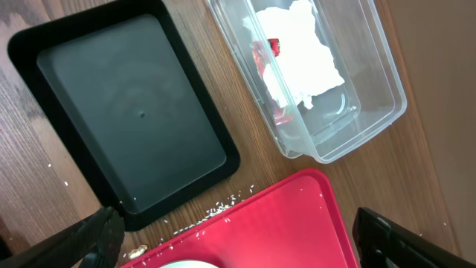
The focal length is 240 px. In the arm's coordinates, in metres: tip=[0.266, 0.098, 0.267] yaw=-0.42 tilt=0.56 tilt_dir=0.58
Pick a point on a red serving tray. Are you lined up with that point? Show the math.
Red serving tray: at (283, 231)
Going straight down, the gripper lands at: (177, 157)
Error right in the picture ≈ 0.181 m
Error up in the picture ≈ -0.133 m
Picture right, in the arm's axes = (cos(yaw), sin(yaw)) = (cos(-0.42), sin(-0.42)) = (0.913, -0.408)
Picture up, in the arm's axes = (-sin(yaw), cos(yaw)) = (0.408, 0.913)
Move = error right × picture right + error up × picture up = 0.181 × (0.913, -0.408) + (-0.133) × (0.408, 0.913) = (0.111, -0.195) m
New position = tip + move = (0.266, 0.098) + (0.111, -0.195) = (0.377, -0.097) m
Distance to move = √(0.111² + (-0.195)²) = 0.224 m
Lined up (within 0.02 m)? 0.224 ≥ 0.02, so no
